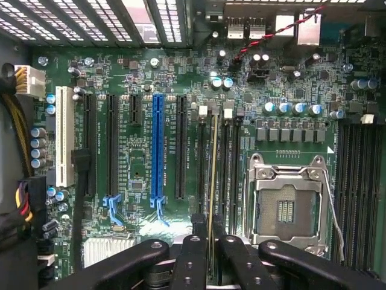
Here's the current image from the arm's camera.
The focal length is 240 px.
Q: Compare the depth of the surface at (281, 257) and the surface at (29, 245). Which is farther? Use a full sentence.
A: Of the surface at (281, 257) and the surface at (29, 245), the one farther from the camera is the surface at (29, 245).
Q: Compare the depth of the surface at (155, 78) and the surface at (92, 9). Which is farther? Use a full sentence.
A: Of the surface at (155, 78) and the surface at (92, 9), the one farther from the camera is the surface at (155, 78).
Q: Compare the depth of the surface at (182, 267) and the surface at (348, 227). Which is farther? Use a full sentence.
A: Of the surface at (182, 267) and the surface at (348, 227), the one farther from the camera is the surface at (348, 227).
Q: What distance separates the surface at (29, 245) from the surface at (182, 267) (centimeters)? Use a full sentence.
A: The distance of the surface at (29, 245) from the surface at (182, 267) is about 17.2 cm.
Q: Distance between the surface at (348, 227) and the surface at (129, 222) please
Measure in centimeters. Use a full sentence.
A: distance from the surface at (348, 227) to the surface at (129, 222) is roughly 19.9 cm
Q: Depth reading at the surface at (129, 222) (centimeters)? Use a full sentence.
A: The distance from the camera to the surface at (129, 222) is 21.9 cm.
Q: how far between the surface at (92, 9) and the surface at (281, 257)
Measure in centimeters. Use a full sentence.
A: In the real scene, the surface at (92, 9) and the surface at (281, 257) are separated by 17.3 cm, point to point.
